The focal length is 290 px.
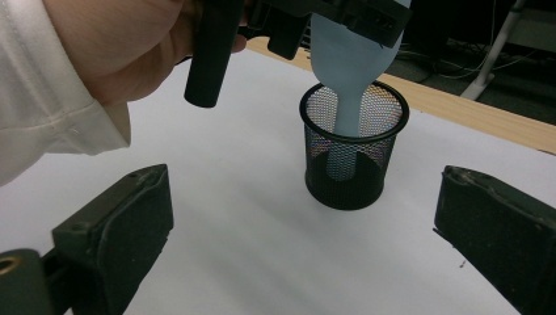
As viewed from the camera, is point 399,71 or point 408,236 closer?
point 408,236

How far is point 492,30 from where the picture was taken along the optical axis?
1.47m

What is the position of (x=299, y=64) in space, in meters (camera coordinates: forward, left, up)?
(0.532, -0.041, 0.172)

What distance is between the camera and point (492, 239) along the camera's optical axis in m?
0.07

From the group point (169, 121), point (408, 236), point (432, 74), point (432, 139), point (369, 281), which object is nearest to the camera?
point (369, 281)

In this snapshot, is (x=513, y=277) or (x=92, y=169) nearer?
(x=513, y=277)

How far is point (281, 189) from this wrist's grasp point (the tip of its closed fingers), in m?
0.20

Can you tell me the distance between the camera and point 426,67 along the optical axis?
5.514 ft

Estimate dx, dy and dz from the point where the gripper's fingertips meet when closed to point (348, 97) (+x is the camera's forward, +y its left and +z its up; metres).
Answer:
(0.117, -0.048, 0.054)

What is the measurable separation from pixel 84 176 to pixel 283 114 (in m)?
0.26

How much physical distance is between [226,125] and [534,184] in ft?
1.16

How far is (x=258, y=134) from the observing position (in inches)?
14.67

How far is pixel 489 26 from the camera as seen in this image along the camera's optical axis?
1.59m

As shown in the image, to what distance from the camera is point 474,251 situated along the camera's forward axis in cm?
7.5

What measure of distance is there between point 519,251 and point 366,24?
133 mm

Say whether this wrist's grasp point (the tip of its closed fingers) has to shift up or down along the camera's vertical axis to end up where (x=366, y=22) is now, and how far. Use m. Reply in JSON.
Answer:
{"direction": "up", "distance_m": 0.080}

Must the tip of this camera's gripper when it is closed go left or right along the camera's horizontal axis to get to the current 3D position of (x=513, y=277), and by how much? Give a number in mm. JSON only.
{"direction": "right", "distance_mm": 45}

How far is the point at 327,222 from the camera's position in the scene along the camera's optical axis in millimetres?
275

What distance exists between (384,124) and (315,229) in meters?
0.12

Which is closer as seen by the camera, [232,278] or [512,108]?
[232,278]

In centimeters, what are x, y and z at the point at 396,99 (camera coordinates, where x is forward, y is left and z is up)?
(24.6, -10.3, 5.0)

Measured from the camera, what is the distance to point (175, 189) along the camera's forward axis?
317mm

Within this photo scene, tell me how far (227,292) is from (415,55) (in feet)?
6.38

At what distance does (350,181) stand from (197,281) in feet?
0.52

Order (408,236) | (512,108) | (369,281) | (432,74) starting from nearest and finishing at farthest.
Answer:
(369,281) < (408,236) < (512,108) < (432,74)

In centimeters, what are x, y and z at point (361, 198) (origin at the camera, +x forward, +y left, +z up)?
(27.3, -8.0, -4.0)

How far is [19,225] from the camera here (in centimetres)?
29.6
